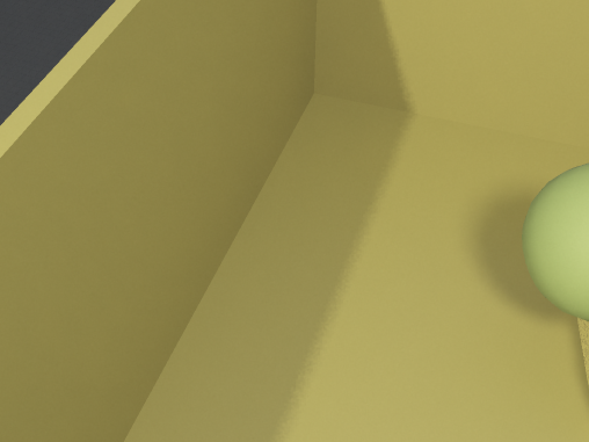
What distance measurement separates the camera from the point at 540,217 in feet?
1.451

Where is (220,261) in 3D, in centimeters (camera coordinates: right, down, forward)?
(-4.6, 2.6, 54.4)

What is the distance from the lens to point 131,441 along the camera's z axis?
453mm

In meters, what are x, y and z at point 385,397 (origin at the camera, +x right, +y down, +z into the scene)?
(0.050, 0.096, 0.475)

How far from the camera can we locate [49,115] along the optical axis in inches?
12.06

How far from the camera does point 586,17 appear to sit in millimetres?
566

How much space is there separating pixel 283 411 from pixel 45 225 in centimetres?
19.8

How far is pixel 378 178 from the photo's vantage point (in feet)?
1.985

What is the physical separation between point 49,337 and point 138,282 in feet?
0.270

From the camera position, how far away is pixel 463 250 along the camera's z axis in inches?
21.90

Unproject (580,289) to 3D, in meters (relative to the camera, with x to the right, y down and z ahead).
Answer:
(0.139, 0.033, 0.430)

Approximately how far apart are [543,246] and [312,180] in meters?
0.203

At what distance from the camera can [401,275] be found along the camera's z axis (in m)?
0.540

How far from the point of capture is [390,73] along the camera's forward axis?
0.641 meters

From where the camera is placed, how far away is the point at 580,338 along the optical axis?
50.7 cm

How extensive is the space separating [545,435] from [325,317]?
0.453 ft
